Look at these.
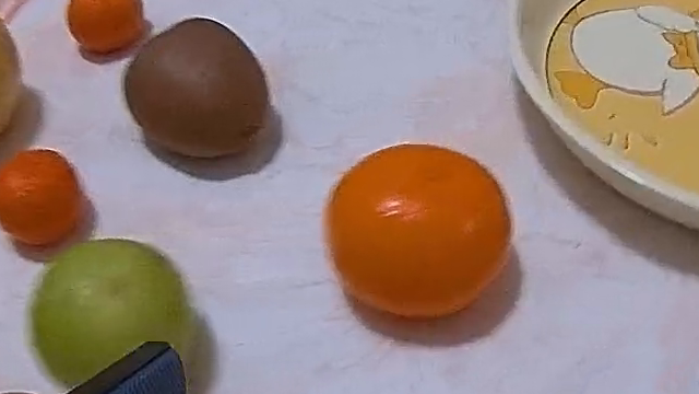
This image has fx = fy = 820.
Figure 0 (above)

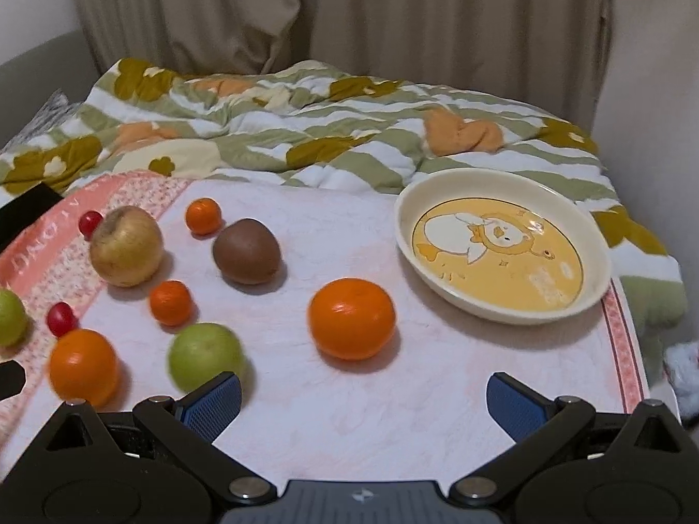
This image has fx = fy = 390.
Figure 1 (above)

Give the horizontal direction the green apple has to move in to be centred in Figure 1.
right
